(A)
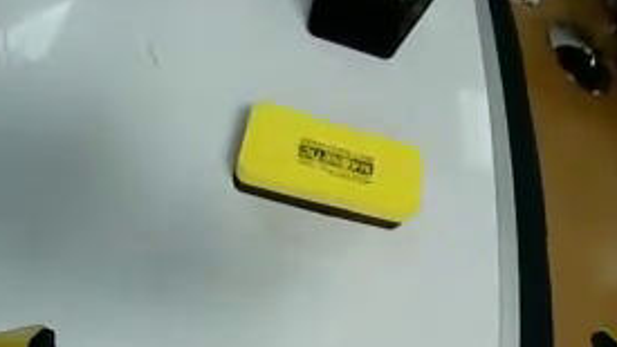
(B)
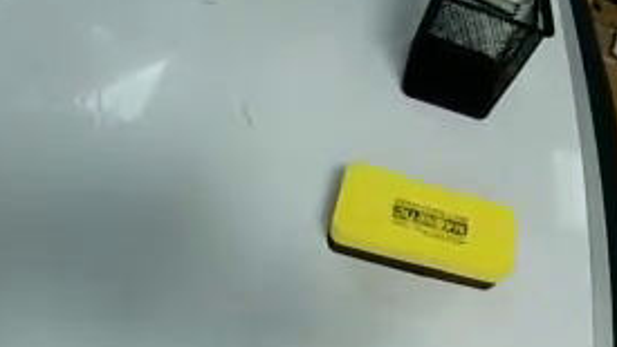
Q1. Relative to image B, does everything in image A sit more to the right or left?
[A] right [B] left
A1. [B]

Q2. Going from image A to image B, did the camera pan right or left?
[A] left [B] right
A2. [A]

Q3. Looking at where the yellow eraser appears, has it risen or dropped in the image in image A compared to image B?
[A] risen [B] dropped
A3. [A]

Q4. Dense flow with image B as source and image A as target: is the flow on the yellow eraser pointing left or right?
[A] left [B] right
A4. [A]

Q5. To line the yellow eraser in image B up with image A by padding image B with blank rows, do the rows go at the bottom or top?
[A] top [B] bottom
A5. [B]

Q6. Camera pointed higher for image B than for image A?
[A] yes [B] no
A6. [A]

